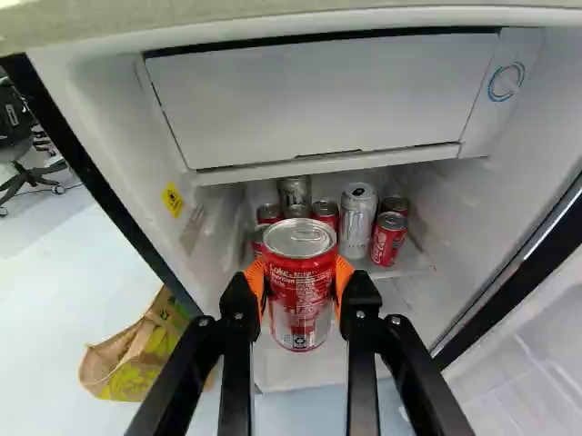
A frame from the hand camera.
Judging by eye, the open fridge is 21.5 centimeters from the camera.
Judging by eye, the small red can at pixel (299, 308) is 16.2 centimeters from the camera.
Judging by eye, the tall silver can at pixel (357, 221) is 39.6 centimeters from the camera.
